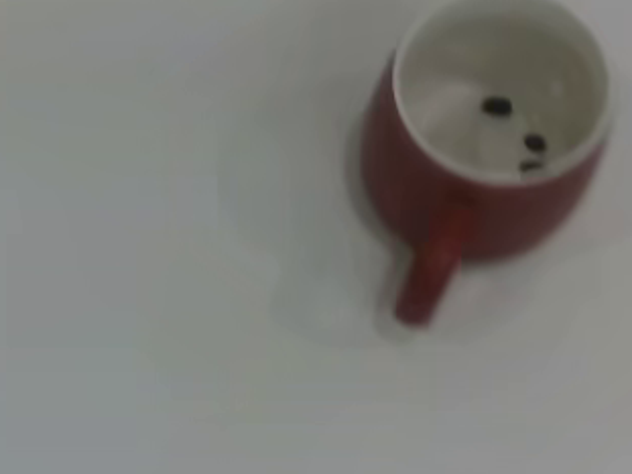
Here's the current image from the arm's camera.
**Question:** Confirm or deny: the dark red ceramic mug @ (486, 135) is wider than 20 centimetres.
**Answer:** no

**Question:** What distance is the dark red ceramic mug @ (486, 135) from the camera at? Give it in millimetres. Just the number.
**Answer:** 530

